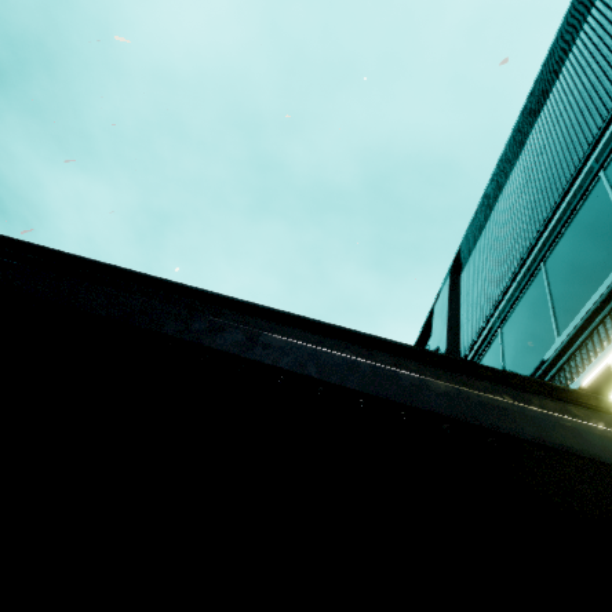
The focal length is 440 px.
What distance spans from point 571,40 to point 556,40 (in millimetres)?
175

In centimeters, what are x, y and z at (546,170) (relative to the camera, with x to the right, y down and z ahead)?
(300, -169, 573)

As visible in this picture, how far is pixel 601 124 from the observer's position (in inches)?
179

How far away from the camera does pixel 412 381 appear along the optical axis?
1.20m

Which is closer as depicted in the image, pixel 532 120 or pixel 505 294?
pixel 505 294

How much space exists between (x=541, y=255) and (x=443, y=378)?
4727 millimetres

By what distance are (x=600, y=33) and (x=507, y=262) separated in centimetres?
273

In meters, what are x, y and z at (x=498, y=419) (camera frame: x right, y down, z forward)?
(0.49, 0.29, 1.15)

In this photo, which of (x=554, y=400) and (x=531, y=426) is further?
(x=554, y=400)

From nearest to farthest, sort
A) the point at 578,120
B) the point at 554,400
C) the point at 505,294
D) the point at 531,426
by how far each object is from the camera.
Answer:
1. the point at 531,426
2. the point at 554,400
3. the point at 578,120
4. the point at 505,294

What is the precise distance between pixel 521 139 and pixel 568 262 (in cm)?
303

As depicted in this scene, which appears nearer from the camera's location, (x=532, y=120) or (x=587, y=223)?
(x=587, y=223)

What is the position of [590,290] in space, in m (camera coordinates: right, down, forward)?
(2.56, -0.14, 4.16)

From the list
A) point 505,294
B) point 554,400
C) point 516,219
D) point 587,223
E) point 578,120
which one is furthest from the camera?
point 516,219

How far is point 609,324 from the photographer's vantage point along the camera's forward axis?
3484mm

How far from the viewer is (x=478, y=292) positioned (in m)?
7.23

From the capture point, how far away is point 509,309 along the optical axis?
19.3ft

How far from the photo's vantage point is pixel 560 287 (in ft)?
15.6

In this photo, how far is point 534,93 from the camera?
6444 mm

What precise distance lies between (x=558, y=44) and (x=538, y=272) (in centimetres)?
312

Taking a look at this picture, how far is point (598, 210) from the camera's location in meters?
4.41

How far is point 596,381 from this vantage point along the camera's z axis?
3.08m

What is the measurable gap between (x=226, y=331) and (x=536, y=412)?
0.84 meters
